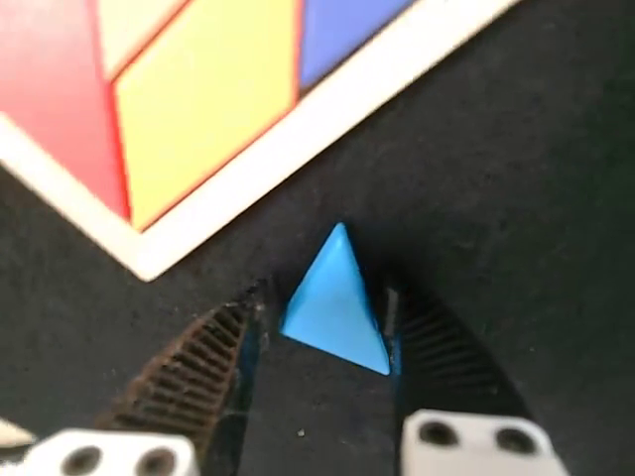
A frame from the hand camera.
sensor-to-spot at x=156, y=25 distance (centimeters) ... 8.8
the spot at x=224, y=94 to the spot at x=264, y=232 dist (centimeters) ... 3.6
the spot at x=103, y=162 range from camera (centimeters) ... 10.4
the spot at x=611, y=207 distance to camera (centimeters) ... 10.2
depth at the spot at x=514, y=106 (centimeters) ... 9.3
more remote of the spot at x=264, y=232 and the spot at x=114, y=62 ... spot at x=264, y=232
